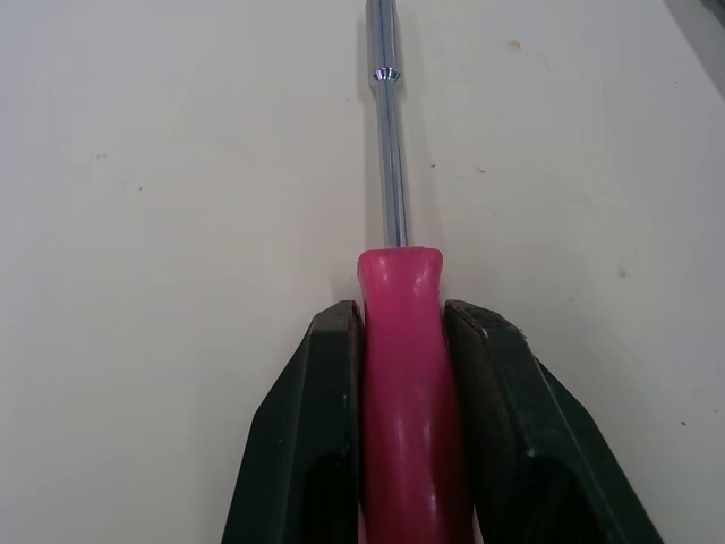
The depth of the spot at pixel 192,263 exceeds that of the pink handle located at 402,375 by 29 millimetres.
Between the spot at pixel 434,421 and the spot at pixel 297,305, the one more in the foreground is the spot at pixel 434,421.
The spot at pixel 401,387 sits 77 millimetres from the camera.
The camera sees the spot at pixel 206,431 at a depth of 94 millimetres.
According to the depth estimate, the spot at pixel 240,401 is 96 millimetres from the camera.
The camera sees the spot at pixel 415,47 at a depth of 132 millimetres.
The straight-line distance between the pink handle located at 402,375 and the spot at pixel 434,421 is 9 millimetres.
